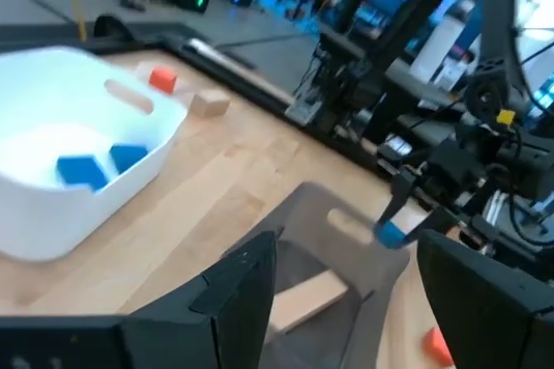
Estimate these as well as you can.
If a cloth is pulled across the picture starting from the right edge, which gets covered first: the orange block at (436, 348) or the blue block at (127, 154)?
the orange block
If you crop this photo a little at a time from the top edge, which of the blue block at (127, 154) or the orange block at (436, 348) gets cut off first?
the blue block
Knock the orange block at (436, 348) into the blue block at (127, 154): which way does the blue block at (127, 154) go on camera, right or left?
left
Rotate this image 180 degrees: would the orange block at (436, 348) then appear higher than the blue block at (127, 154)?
yes
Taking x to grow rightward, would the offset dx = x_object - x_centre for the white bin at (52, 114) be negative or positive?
negative
